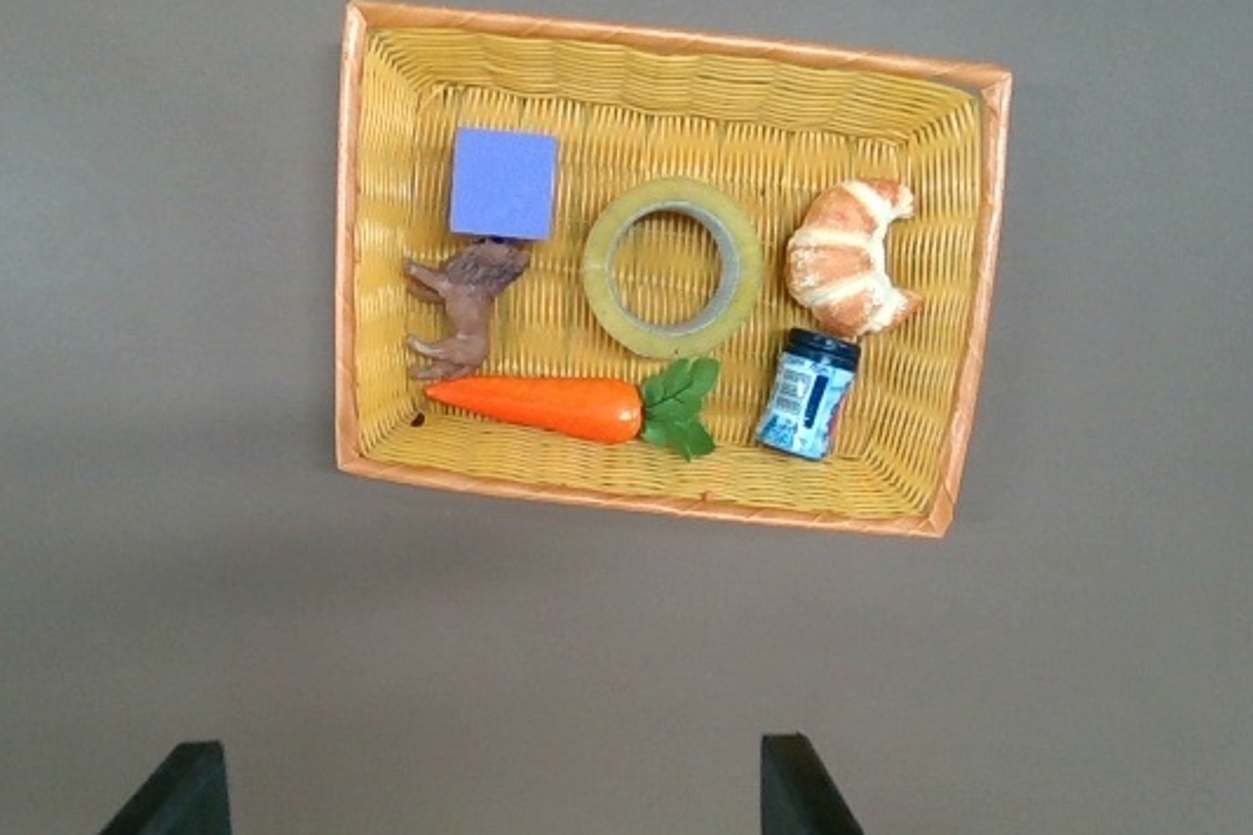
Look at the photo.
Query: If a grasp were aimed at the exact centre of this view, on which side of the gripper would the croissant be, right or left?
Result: right
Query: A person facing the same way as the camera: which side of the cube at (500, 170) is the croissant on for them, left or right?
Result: right
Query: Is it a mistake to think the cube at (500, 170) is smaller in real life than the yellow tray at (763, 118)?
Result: no
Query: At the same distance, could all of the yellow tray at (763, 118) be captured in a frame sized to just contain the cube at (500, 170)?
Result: no
